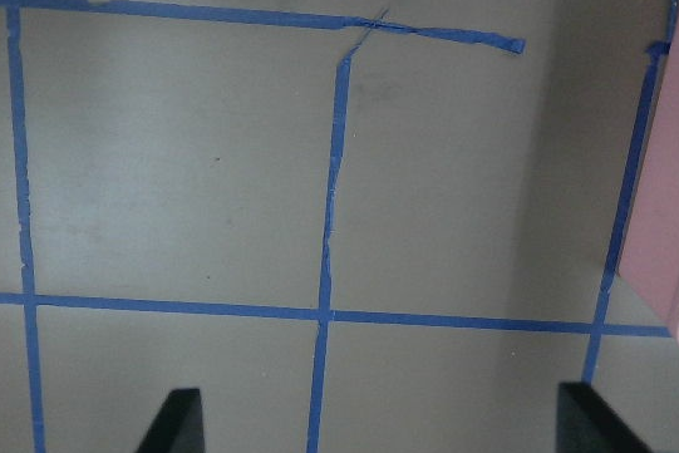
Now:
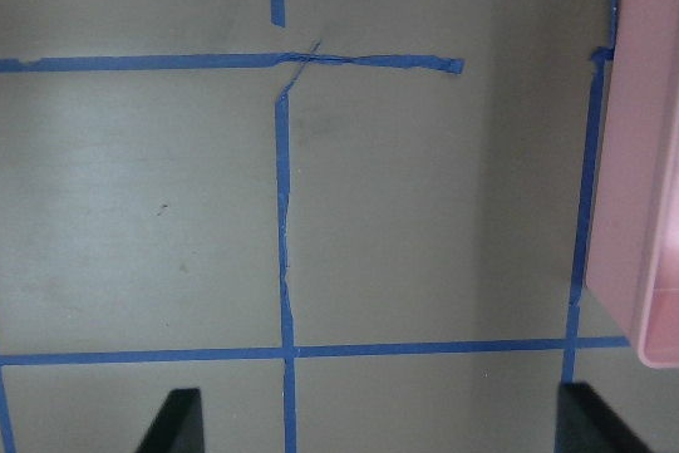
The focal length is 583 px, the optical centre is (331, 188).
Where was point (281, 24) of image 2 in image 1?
out of view
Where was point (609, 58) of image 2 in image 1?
[664, 52]
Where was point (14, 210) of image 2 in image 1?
[67, 150]
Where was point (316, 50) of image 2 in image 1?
[383, 18]
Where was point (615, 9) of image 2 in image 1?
[676, 4]
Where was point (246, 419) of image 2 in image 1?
[274, 378]
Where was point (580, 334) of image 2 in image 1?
[607, 320]
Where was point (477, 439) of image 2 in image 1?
[496, 416]
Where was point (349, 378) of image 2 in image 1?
[379, 345]
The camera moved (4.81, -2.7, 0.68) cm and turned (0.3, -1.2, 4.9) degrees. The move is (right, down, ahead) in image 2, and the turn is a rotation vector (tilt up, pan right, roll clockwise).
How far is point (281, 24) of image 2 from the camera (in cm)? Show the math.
In image 1: out of view, so can't triangulate
Depth by eye ~ 42.2 cm
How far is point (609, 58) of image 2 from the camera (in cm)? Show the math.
In image 1: (664, 52)
Lens distortion: small
With the camera's turn undone = (664, 52) rotated by (-0.3, 1.2, -4.9) degrees = (667, 25)
Disparity in x = 667 - 609 = 58 px
Pixels from centre = 667 - 331 = 336 px
Depth = (focal length * move right - pixels from centre * move ahead) / disparity = (583 * 4.81 - 336 * 0.68) / 58 = (2804.23 - 228.48) / 58 = 2575.75 / 58 = 44.4 cm
